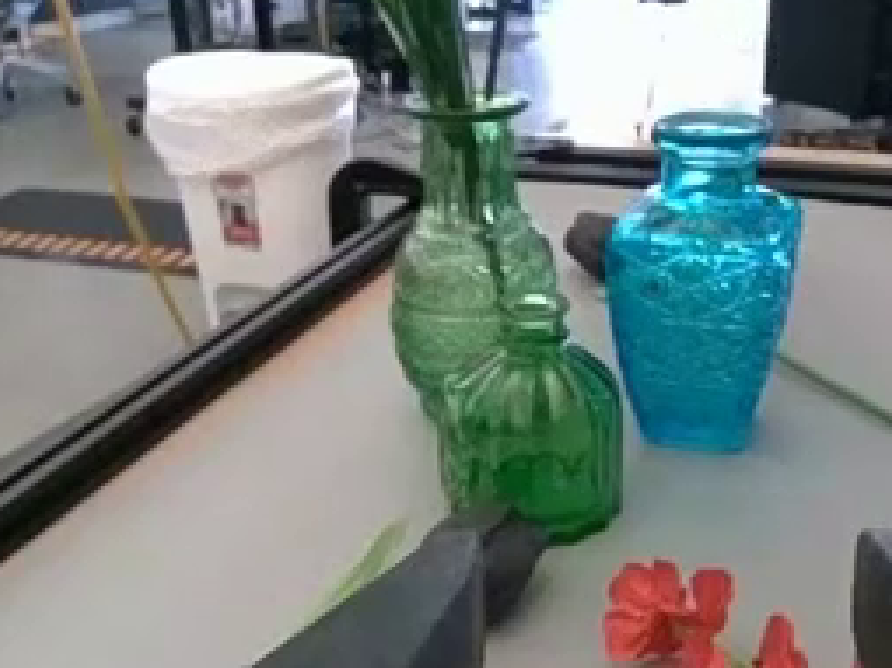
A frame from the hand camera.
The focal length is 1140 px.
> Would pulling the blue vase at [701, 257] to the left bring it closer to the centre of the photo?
yes
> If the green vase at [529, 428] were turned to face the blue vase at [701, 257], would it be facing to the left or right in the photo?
right
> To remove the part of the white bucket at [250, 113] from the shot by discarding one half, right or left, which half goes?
left
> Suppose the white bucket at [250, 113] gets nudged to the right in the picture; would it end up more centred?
yes
